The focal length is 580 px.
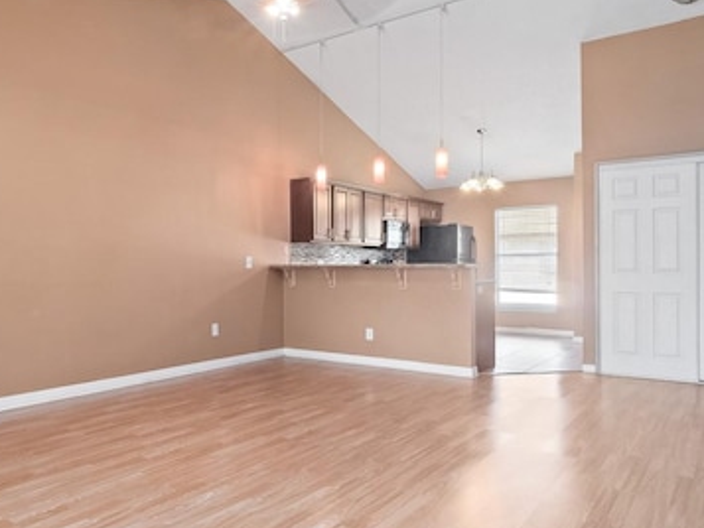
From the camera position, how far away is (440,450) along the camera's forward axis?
3474 millimetres

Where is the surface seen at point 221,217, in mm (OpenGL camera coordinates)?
(-1398, 485, -5955)

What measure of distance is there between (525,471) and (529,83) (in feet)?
17.1

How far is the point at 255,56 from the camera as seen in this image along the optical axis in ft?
21.2

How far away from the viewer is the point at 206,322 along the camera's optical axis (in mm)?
5725

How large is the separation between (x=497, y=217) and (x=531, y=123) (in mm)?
2414

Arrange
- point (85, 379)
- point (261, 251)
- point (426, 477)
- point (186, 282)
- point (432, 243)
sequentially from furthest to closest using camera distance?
point (432, 243) → point (261, 251) → point (186, 282) → point (85, 379) → point (426, 477)

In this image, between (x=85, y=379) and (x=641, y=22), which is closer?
(x=85, y=379)

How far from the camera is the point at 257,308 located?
643 centimetres

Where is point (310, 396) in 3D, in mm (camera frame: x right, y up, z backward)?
(-367, -1100, -4739)

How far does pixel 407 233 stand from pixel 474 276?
12.1ft

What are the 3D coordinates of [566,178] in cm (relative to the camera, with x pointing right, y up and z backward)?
(322, 132, -969)

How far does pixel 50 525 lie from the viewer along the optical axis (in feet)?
7.29

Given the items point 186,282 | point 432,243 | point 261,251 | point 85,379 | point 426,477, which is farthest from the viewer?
point 432,243

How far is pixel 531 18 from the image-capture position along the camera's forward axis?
6060mm

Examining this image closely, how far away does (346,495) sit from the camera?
8.93 feet

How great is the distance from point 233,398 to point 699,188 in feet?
14.9

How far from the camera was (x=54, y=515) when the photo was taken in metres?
2.31

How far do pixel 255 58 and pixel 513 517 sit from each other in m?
5.45

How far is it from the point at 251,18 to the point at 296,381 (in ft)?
13.0

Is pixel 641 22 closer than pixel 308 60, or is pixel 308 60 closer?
pixel 641 22

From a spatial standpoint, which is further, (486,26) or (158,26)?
(486,26)

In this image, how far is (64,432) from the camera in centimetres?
348
